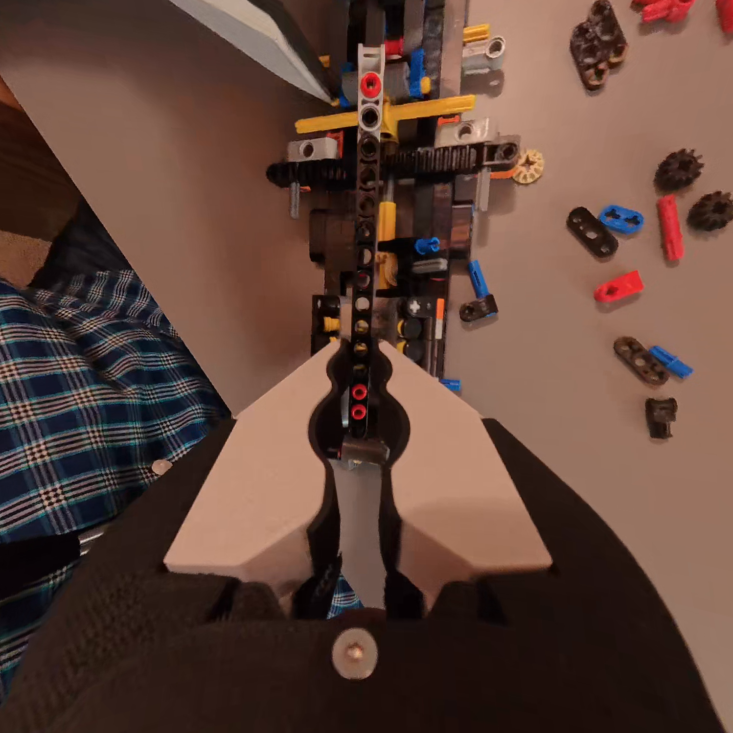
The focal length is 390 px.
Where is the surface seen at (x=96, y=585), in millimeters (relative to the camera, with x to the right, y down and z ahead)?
(-41, 34, 58)

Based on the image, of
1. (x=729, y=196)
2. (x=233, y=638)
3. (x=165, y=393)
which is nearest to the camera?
(x=233, y=638)

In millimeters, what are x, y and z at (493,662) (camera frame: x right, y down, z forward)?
(16, 37, 47)

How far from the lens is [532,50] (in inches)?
6.40

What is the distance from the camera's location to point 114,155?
0.707 feet

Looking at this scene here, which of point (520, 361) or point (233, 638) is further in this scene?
point (520, 361)

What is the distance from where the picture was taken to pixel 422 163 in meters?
0.16

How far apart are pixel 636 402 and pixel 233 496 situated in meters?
0.16

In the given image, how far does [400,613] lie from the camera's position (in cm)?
19.5

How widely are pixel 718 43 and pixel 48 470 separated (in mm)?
305

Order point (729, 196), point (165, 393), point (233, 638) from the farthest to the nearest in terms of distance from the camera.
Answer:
point (165, 393) > point (729, 196) > point (233, 638)

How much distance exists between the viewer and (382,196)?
0.540ft

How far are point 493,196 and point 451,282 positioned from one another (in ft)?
0.13

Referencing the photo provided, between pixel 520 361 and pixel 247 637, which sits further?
pixel 520 361

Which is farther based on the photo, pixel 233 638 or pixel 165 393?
pixel 165 393

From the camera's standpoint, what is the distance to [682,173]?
0.480 ft

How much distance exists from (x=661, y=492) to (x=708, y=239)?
10.1 centimetres

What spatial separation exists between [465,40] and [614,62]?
56 millimetres

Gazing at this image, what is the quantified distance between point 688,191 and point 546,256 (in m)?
0.05

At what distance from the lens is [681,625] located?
6.49 inches

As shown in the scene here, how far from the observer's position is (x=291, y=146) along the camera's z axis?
0.17 metres

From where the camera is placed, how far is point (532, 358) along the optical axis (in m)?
0.17

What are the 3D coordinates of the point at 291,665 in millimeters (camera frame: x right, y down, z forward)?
(-9, 37, 47)
